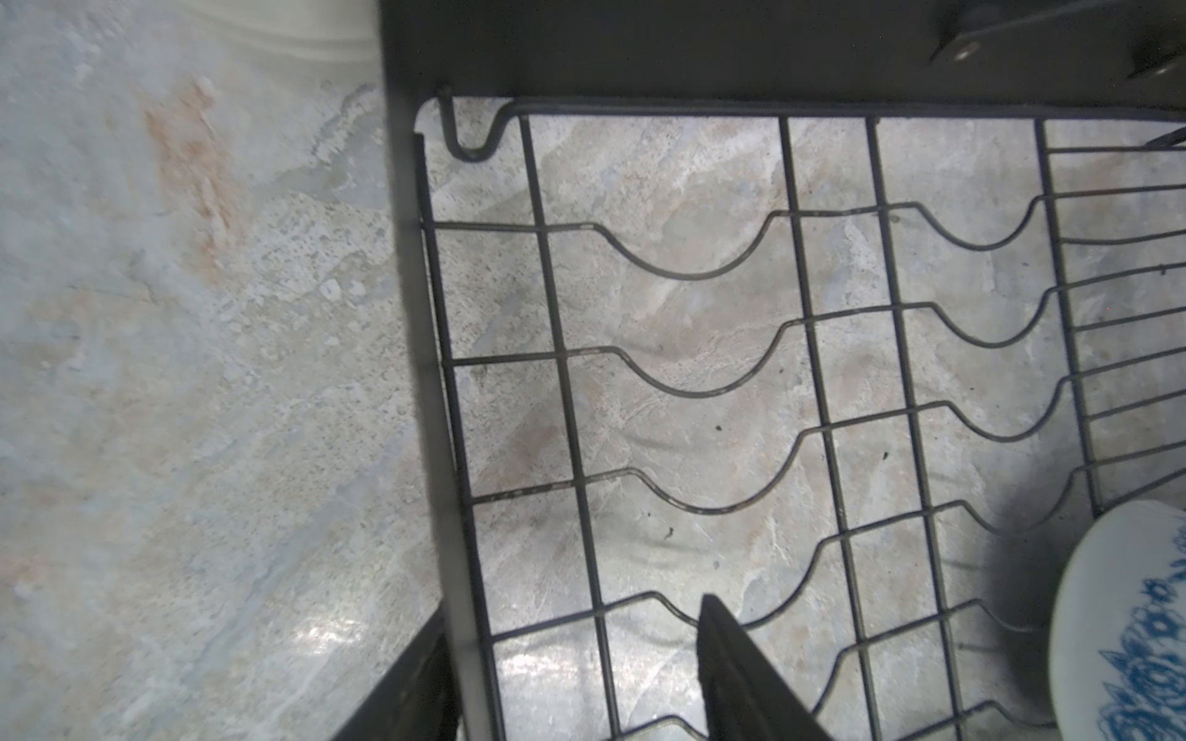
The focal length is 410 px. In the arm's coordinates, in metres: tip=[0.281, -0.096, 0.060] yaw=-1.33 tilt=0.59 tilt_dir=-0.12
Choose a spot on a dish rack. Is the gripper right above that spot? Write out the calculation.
Dish rack: at (463, 364)
Spot straight below the gripper: (545, 551)
Error right in the image ≈ -0.029 m
Error up in the image ≈ 0.060 m
Image right, in the arm's axes = (cos(yaw), sin(yaw)) = (cos(-1.33), sin(-1.33)) = (0.238, -0.971)
Image up, in the arm's axes = (-sin(yaw), cos(yaw)) = (0.971, 0.238)
Move = error right · image right + error up · image up = -0.029 · (0.238, -0.971) + 0.060 · (0.971, 0.238) = (0.051, 0.042) m
Goal = tip + move = (0.281, -0.096) + (0.051, 0.042) = (0.332, -0.054) m
Length of the move = √(0.051² + 0.042²) = 0.066 m
Lined up (within 0.02 m)? 0.066 ≥ 0.02, so no
